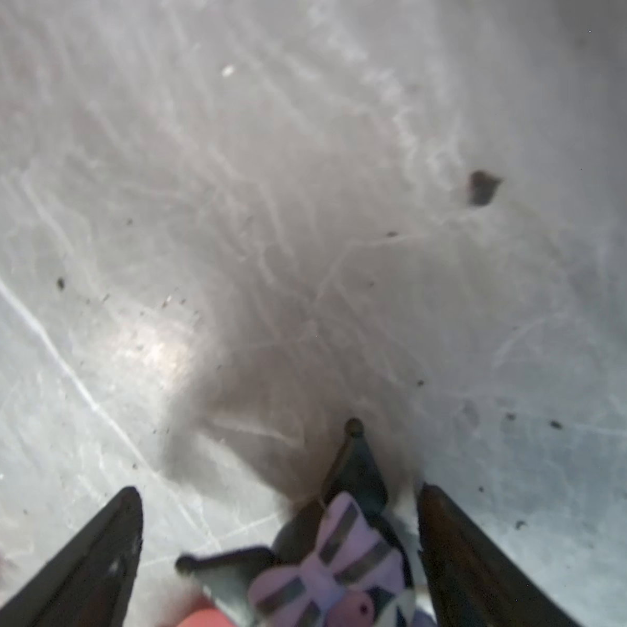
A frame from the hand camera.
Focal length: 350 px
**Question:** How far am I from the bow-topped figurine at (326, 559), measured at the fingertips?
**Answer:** 2.1cm in a straight line.

